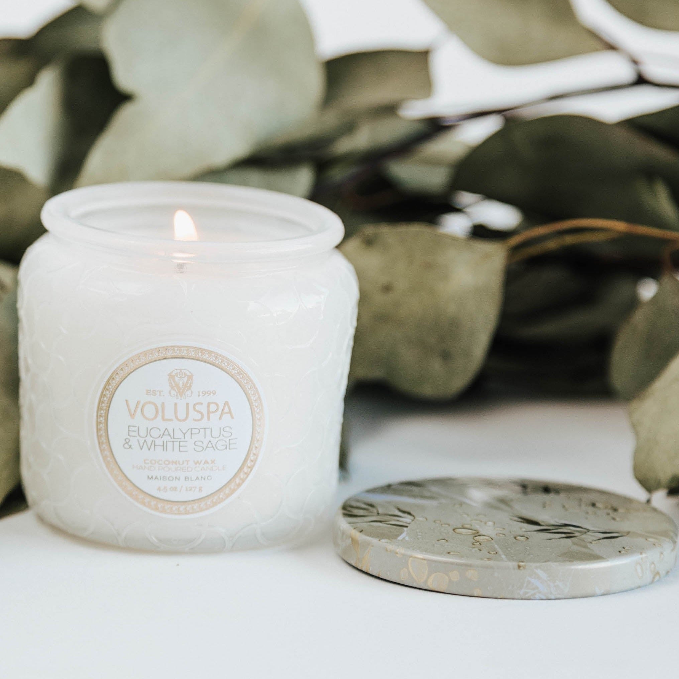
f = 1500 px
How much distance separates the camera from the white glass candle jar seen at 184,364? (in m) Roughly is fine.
0.32 metres.
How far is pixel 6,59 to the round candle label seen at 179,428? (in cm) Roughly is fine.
Best guess: 13 centimetres.
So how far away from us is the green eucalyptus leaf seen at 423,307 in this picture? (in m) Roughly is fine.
The depth is 0.39 metres.
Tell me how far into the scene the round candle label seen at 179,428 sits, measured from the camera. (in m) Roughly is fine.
Estimated at 0.32 metres.
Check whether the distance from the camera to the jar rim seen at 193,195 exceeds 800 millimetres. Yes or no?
no
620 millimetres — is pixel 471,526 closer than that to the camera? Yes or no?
yes
